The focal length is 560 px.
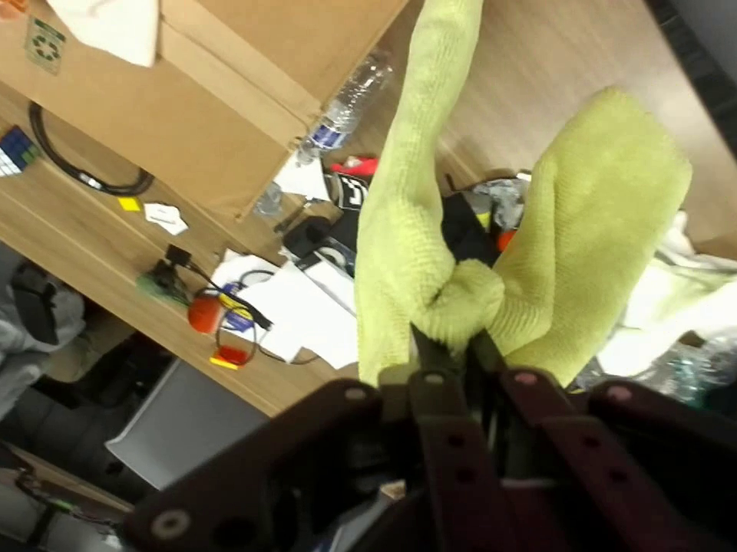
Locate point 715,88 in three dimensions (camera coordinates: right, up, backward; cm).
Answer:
(79.8, 43.3, -133.5)

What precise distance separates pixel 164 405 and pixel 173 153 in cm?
109.2

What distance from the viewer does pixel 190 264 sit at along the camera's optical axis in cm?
115.3

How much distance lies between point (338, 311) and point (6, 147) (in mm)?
651

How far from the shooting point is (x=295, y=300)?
1113 mm

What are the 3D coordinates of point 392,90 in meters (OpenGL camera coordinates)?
(0.032, 0.249, -0.758)

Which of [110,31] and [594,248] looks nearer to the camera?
[594,248]

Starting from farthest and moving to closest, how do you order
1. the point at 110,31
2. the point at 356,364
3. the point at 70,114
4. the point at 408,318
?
the point at 356,364 > the point at 70,114 > the point at 110,31 > the point at 408,318

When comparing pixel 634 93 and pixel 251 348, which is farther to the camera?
pixel 251 348

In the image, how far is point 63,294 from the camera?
73.66 inches

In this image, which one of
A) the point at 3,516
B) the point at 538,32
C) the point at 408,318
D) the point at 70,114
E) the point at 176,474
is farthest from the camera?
the point at 3,516

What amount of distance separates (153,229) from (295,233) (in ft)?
1.06

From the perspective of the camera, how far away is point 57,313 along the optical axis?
1855 millimetres

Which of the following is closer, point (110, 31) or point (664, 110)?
point (110, 31)

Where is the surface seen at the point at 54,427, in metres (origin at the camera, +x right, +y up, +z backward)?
(-1.613, -0.781, -2.831)

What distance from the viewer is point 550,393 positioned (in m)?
0.12

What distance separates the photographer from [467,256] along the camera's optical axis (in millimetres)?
818

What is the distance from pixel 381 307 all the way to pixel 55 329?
196.7 cm

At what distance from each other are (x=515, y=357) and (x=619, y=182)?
0.210 feet

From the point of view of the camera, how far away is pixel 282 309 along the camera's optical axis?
45.48 inches

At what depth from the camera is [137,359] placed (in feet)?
8.46

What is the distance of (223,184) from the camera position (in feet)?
1.93

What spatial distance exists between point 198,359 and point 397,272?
1.36m
